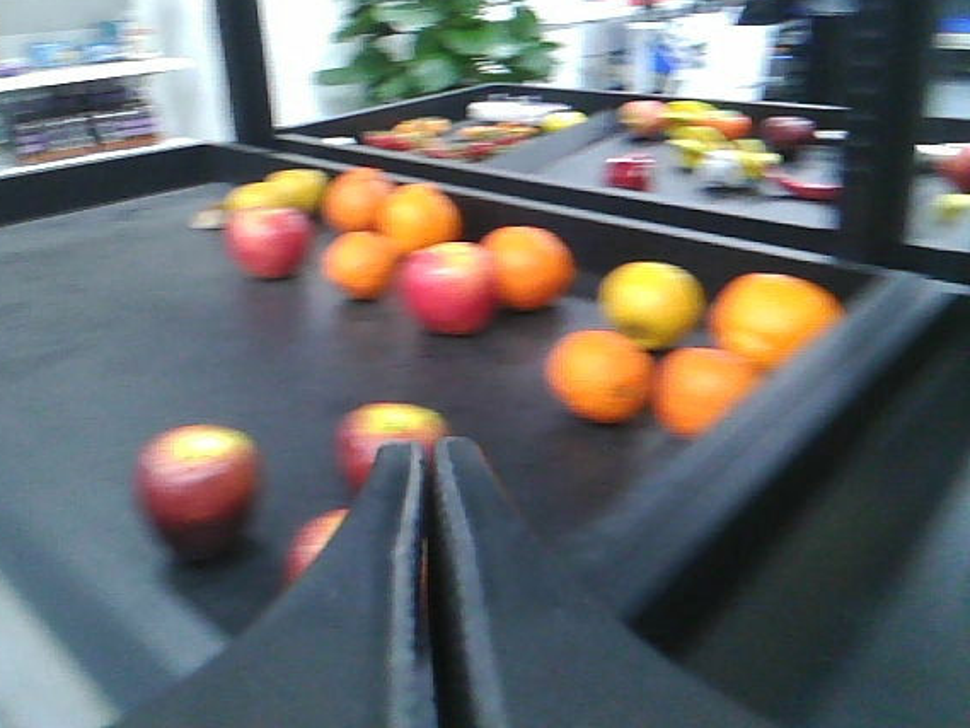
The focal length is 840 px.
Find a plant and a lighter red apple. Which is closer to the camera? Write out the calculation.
Plant: at (442, 19), depth ≈ 282.3 cm
Lighter red apple: at (198, 471), depth ≈ 51.0 cm
Compare the depths: 51.0 < 282.3
Answer: lighter red apple
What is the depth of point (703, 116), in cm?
159.2
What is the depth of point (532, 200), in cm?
119.1
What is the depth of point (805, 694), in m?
0.438
